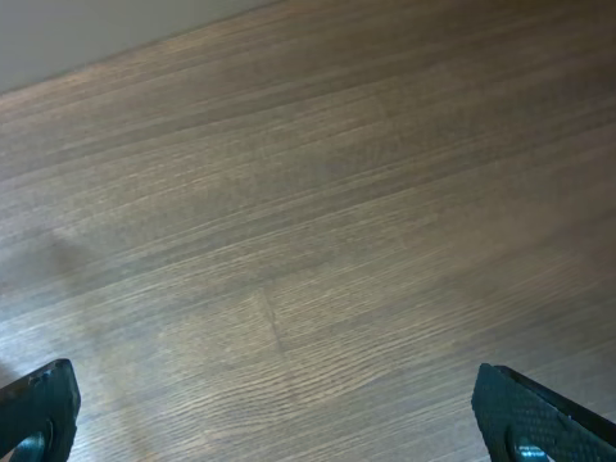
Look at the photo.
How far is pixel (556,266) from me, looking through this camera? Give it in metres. 0.359
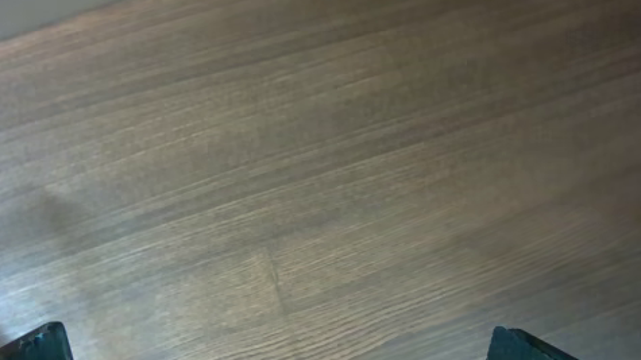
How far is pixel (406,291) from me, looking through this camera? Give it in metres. 0.338
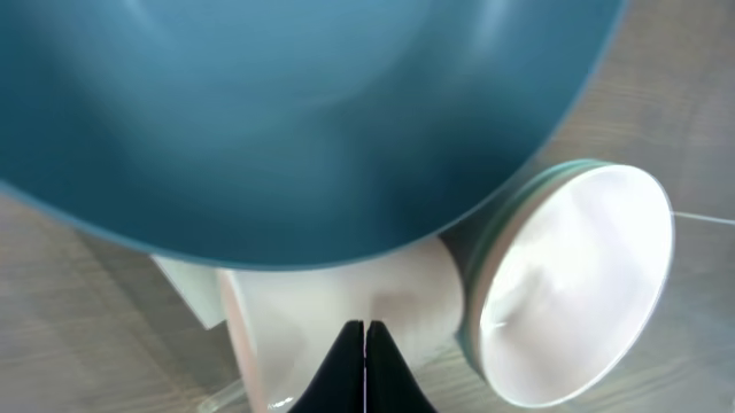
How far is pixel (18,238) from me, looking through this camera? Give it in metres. 0.137
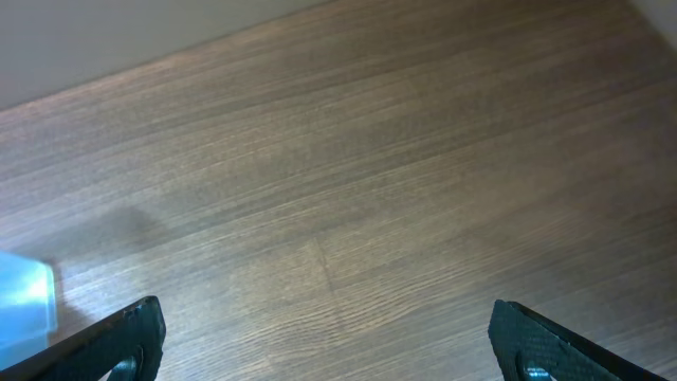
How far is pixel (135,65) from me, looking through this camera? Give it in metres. 0.425
